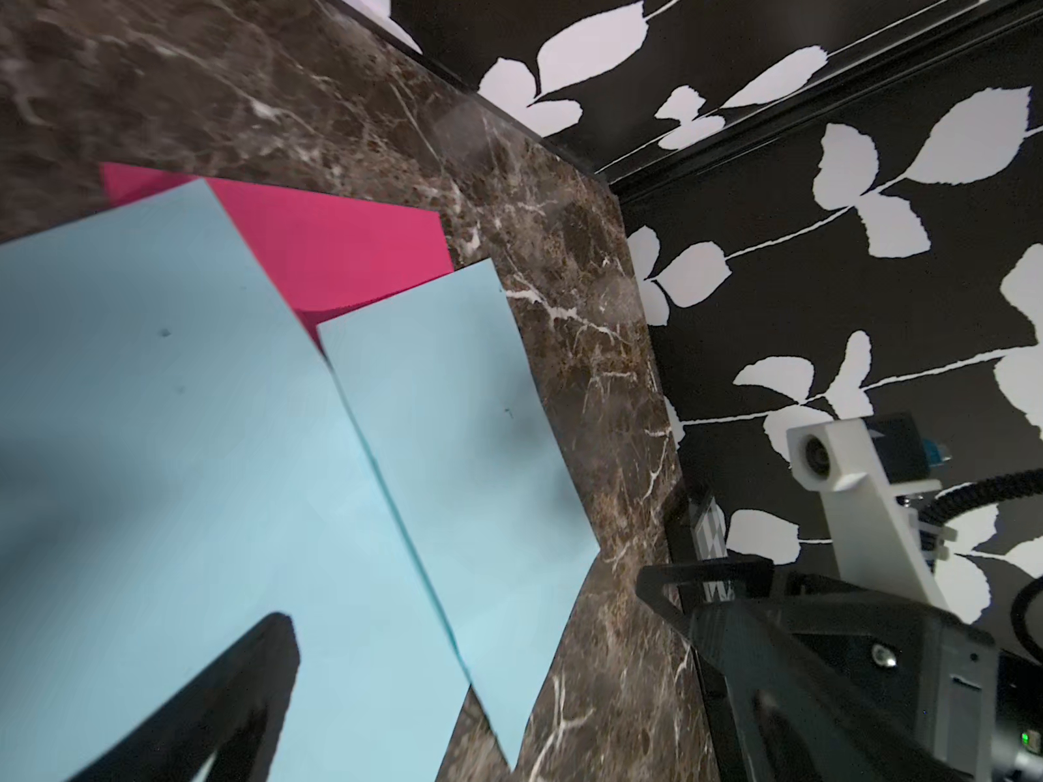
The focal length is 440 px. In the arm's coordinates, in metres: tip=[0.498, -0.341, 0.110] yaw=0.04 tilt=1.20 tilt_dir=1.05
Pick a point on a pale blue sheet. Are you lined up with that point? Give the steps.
Pale blue sheet: at (93, 440)
Going straight down, the gripper lands at: (291, 620)
Offset right in the picture ≈ -0.062 m
Offset up in the picture ≈ 0.040 m
Picture right, in the arm's axes = (cos(yaw), sin(yaw)) = (cos(0.04), sin(0.04)) = (0.999, 0.040)
Picture up, in the arm's axes = (-sin(yaw), cos(yaw)) = (-0.040, 0.999)
Move = offset right × picture right + offset up × picture up = -0.062 × (0.999, 0.040) + 0.040 × (-0.040, 0.999) = (-0.064, 0.037) m
New position = tip + move = (0.498, -0.341) + (-0.064, 0.037) = (0.434, -0.304) m
Distance to move = √((-0.064)² + 0.037²) = 0.074 m
Lined up (within 0.02 m)? 0.074 ≥ 0.02, so no
